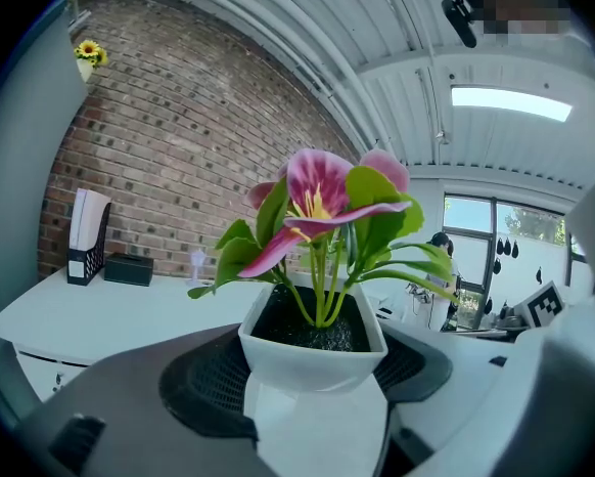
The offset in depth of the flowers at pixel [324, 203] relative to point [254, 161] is -0.89 meters.
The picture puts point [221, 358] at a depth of 0.07 meters.
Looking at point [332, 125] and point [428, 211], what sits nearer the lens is point [332, 125].
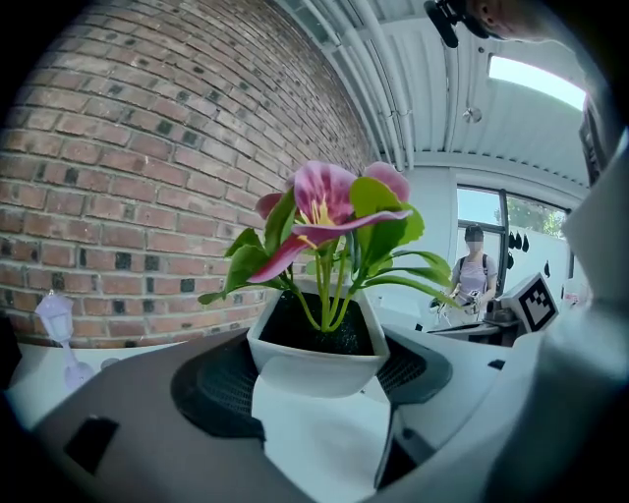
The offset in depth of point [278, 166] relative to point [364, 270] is 0.46 meters.
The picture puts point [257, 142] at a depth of 0.46 meters.
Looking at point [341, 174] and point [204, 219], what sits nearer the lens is point [341, 174].
